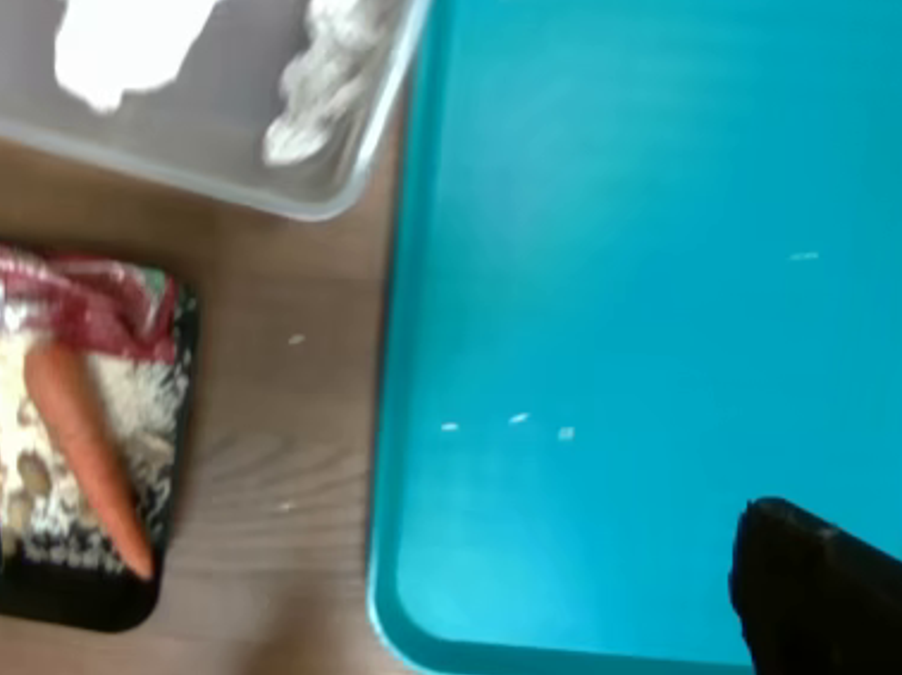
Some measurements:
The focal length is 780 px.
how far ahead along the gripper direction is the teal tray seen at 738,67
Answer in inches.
12.6
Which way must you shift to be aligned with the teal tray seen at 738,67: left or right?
right
